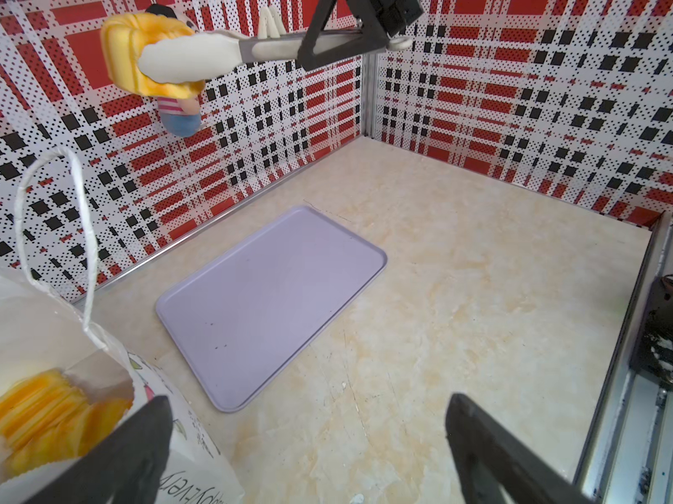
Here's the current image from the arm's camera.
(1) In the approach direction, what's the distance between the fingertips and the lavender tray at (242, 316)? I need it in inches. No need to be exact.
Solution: 13
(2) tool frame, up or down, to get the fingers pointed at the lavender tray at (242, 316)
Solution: down
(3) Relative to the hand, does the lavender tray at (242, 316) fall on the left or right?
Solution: left
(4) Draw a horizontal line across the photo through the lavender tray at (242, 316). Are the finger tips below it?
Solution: yes
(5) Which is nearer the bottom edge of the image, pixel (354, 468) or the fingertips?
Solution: pixel (354, 468)
